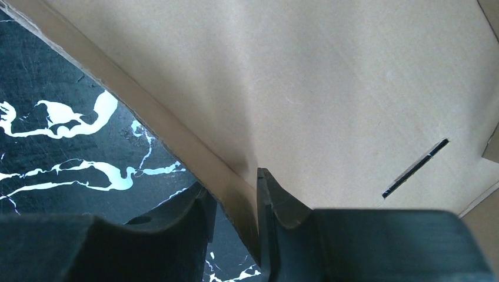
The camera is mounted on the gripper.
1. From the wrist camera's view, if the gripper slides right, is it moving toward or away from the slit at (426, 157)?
toward
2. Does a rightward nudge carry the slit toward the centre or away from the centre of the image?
away from the centre
